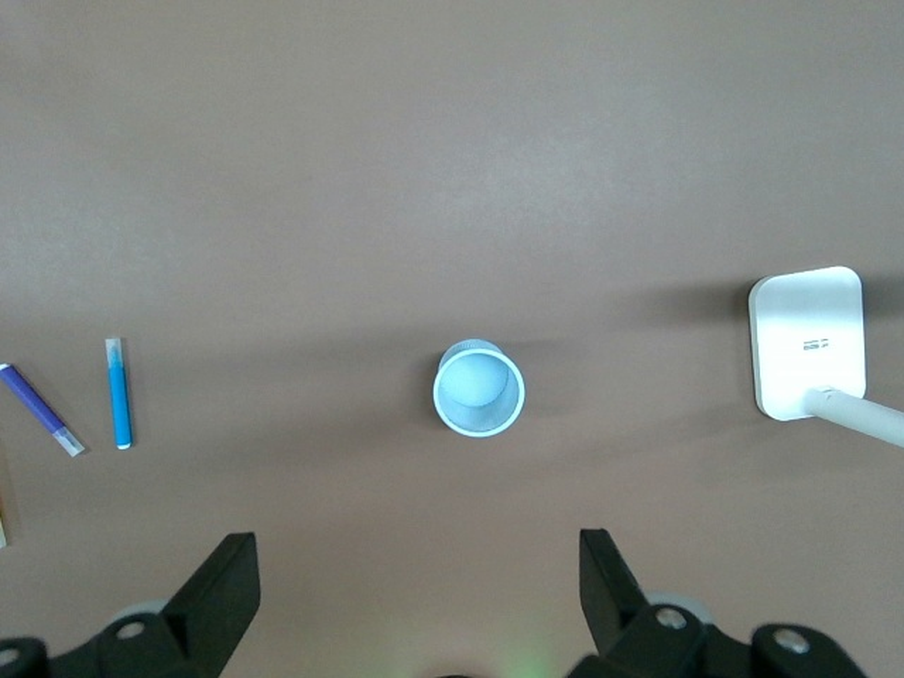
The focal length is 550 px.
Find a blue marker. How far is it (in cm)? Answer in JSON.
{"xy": [120, 394], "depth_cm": 62.6}
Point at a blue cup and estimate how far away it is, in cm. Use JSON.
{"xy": [479, 389], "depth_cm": 62.0}
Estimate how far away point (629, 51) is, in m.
0.571
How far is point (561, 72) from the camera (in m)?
0.575
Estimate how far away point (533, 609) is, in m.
0.681
